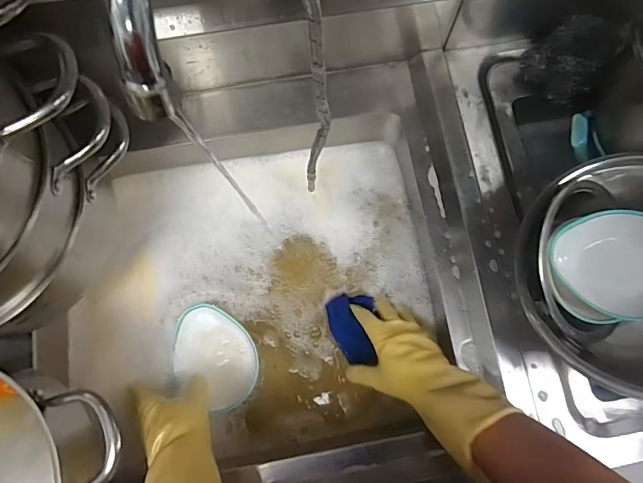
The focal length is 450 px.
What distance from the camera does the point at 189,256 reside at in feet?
2.231

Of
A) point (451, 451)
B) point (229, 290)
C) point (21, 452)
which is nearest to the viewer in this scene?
point (451, 451)

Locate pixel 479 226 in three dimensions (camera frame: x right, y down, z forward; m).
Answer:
(0.203, -0.019, 0.568)

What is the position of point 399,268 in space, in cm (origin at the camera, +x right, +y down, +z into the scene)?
(11.5, 3.9, 65.9)

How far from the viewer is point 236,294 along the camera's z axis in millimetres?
669

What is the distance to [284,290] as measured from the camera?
2.193 ft

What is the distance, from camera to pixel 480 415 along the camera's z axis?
44.7cm

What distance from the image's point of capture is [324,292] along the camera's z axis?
65.3 cm

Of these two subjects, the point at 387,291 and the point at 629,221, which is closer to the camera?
the point at 629,221

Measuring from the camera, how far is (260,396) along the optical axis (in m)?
0.648

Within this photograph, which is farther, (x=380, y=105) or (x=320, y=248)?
(x=320, y=248)

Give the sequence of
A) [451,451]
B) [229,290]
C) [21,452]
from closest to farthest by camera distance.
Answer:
[451,451] < [21,452] < [229,290]

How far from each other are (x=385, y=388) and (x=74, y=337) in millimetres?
441

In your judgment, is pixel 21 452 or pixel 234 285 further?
pixel 234 285

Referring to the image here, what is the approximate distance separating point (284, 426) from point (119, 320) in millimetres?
281

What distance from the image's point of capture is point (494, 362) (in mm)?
537

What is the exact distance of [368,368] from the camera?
604 mm

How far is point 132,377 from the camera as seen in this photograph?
2.108 ft

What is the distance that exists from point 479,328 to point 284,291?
0.278 meters

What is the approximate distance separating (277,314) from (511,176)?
38.0 centimetres

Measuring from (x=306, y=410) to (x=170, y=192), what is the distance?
1.239ft

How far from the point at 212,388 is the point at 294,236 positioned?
0.246 m

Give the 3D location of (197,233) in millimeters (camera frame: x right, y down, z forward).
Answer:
(-185, -12, 685)
